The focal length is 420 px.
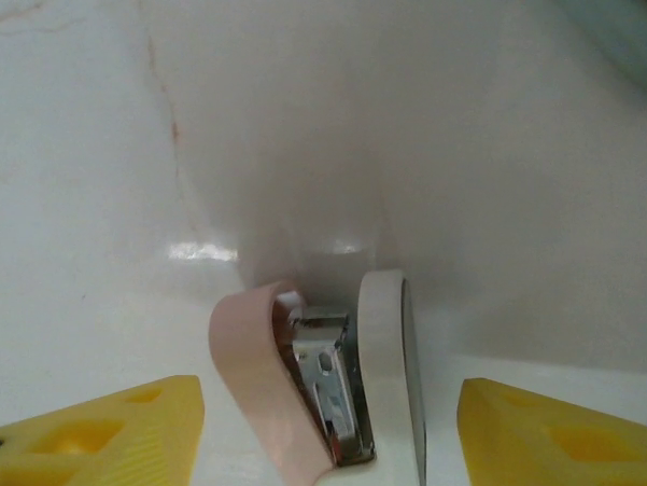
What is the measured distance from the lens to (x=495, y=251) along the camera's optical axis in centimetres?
9.0

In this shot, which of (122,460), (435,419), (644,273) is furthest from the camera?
(435,419)

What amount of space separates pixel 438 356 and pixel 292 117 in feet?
0.219

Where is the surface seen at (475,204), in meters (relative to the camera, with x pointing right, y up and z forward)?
(0.031, 0.008, 0.087)

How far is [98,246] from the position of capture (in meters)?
0.111

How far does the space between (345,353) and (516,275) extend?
0.041m

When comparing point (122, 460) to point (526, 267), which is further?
point (526, 267)

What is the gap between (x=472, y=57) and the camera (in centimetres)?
7.6

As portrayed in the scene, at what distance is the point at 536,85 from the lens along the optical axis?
0.247ft

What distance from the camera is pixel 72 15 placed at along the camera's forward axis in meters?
0.086

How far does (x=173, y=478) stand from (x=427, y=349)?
0.063 metres

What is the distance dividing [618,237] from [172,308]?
107mm

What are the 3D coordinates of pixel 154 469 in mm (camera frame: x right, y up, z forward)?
(-28, -38, 70)

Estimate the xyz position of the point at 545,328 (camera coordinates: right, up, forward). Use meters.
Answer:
(0.051, -0.019, 0.096)

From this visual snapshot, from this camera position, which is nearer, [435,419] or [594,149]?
[594,149]

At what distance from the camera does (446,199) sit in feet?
0.287

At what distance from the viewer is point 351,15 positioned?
0.251 feet

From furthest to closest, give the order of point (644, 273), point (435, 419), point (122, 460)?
point (435, 419) > point (644, 273) > point (122, 460)

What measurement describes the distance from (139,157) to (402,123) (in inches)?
2.34

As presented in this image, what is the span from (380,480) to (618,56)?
0.303 feet

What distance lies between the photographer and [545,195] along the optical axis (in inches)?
3.28

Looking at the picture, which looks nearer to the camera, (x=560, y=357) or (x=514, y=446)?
(x=514, y=446)

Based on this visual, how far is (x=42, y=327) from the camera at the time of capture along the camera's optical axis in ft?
0.422
